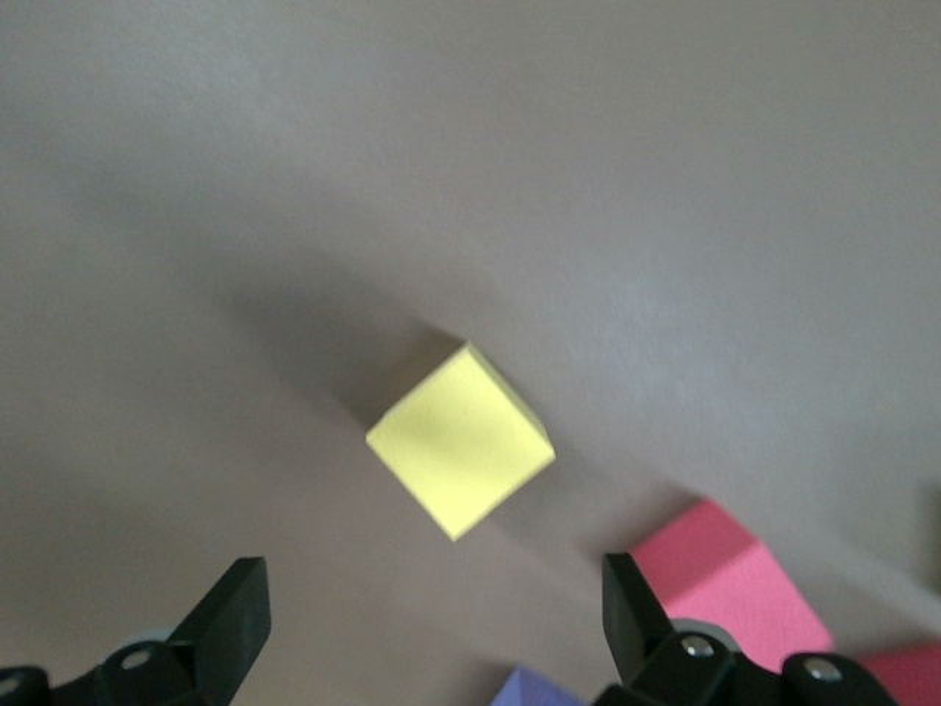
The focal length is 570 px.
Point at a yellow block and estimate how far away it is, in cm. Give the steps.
Location: (462, 441)
Opposite edges: (415, 387), (507, 495)
Apparent size = sqrt((507 - 415)^2 + (495 - 387)^2) = 142 px
True size: about 6.0 cm
Depth = focal length * true size / apparent size = 570 * 6.0 / 142 = 24.1 cm
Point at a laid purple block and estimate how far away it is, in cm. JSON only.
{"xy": [524, 683], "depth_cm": 30.4}
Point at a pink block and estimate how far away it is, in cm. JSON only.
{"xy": [710, 572], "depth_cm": 25.4}
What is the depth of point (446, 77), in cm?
28.7
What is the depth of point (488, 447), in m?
0.239
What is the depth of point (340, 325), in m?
0.300
